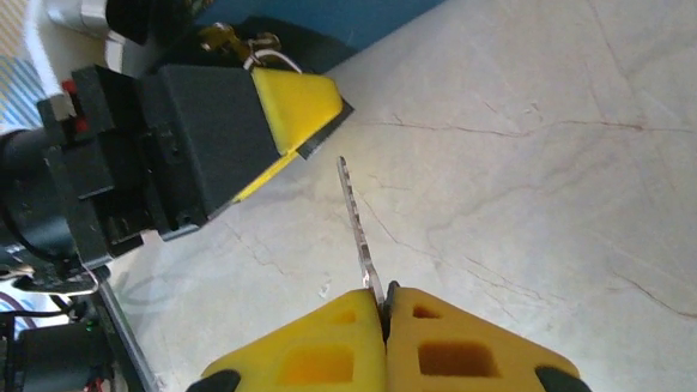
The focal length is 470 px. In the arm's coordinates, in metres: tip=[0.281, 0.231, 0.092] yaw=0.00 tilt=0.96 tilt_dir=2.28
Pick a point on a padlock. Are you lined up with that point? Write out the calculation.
Padlock: at (266, 59)
Where the gripper would land, going straight down: (558, 287)
Gap right in the picture: about -0.093 m
Gap up in the picture: about 0.089 m
Picture right, in the arm's axes = (cos(yaw), sin(yaw)) = (cos(0.00), sin(0.00)) = (1.000, 0.000)
Picture up, in the arm's axes = (-sin(yaw), cos(yaw)) = (0.000, 1.000)
Move = gap right * picture right + gap up * picture up = -0.093 * (1.000, 0.000) + 0.089 * (0.000, 1.000) = (-0.093, 0.089) m
Target = tip + move = (0.281, 0.231) + (-0.093, 0.089) = (0.188, 0.320) m
Distance to move = sqrt((-0.093)^2 + 0.089^2) = 0.129 m
Lined up (within 0.02 m)? 0.129 >= 0.02, so no
